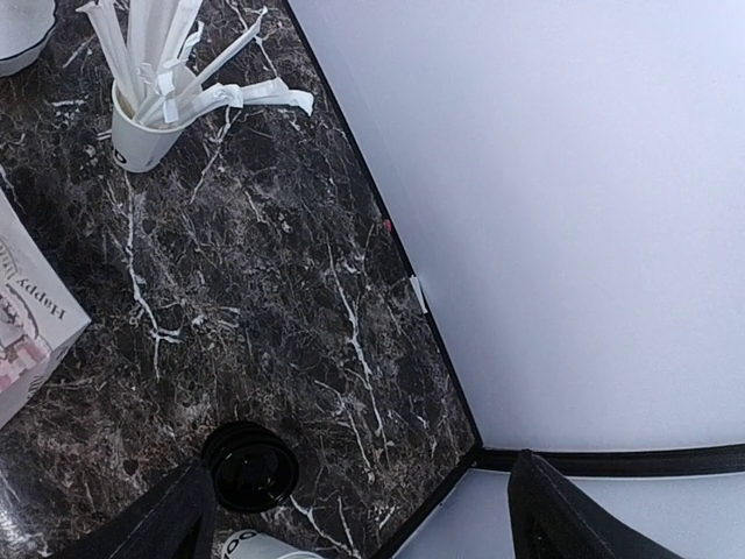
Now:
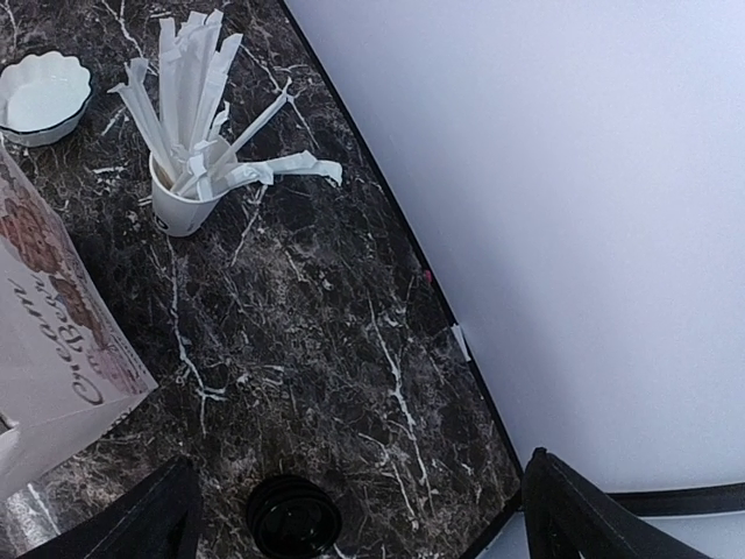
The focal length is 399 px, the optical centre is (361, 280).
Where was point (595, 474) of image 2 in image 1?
[549, 433]
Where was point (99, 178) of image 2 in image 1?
[58, 111]
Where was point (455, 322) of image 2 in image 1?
[413, 273]
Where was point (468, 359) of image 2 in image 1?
[425, 311]
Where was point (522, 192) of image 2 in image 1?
[488, 145]
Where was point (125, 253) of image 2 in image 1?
[80, 188]
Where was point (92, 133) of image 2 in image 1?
[53, 65]
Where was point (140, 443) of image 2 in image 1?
[91, 388]
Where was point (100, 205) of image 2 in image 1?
[57, 139]
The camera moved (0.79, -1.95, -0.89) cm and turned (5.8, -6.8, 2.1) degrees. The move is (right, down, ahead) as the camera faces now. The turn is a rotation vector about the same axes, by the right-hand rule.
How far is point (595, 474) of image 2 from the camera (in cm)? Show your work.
Same point in image 1: (549, 433)
Lens distortion: too large to triangulate
Estimated depth ≈ 51.1 cm
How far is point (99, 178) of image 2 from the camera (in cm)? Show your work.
Same point in image 1: (58, 111)
Lens distortion: too large to triangulate
Estimated depth ≈ 38.8 cm
